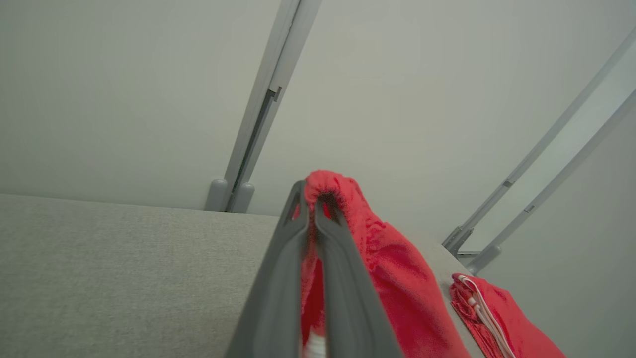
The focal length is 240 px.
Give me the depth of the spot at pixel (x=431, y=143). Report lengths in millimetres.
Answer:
Roughly 744 millimetres from the viewpoint.
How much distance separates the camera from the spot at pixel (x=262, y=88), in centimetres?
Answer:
That's 49.9 centimetres.
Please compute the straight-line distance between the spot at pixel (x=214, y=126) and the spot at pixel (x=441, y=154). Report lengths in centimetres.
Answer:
I get 68.0 centimetres.
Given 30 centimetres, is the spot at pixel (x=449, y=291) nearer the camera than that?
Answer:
No
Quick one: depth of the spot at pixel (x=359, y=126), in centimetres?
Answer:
62.7 centimetres or so.
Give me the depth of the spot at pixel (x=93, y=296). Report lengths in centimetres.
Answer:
Depth: 18.4 centimetres.
